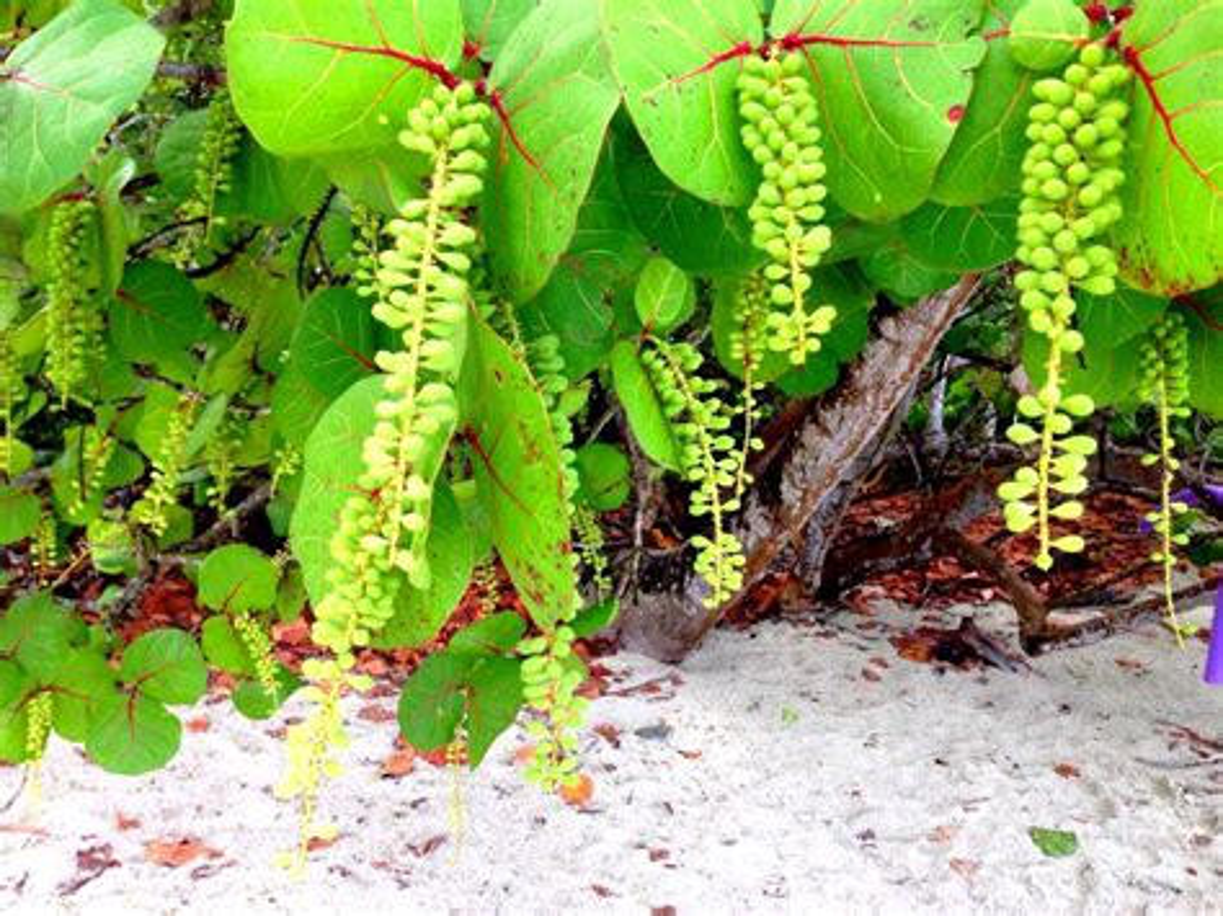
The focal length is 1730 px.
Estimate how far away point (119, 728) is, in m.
1.31
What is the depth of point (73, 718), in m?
1.33
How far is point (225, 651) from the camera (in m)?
1.38
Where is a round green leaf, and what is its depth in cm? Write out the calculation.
Pixel: (519, 478)
Opposite edges: (483, 323), (553, 623)
Span in pixels = √((553 − 483)² + (623 − 323)²) = 308 px
Real span ≈ 14.8 cm
Distance = focal length × real span ÷ span in pixels = 1730 × 14.8 ÷ 308 = 83.1 cm
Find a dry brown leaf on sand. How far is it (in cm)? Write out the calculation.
Pixel: (179, 852)
Opposite edges: (145, 852), (220, 852)
Span in pixels = 220 − 145 = 75 px
Real span ≈ 8.0 cm
Distance = focal length × real span ÷ span in pixels = 1730 × 8.0 ÷ 75 = 184.5 cm
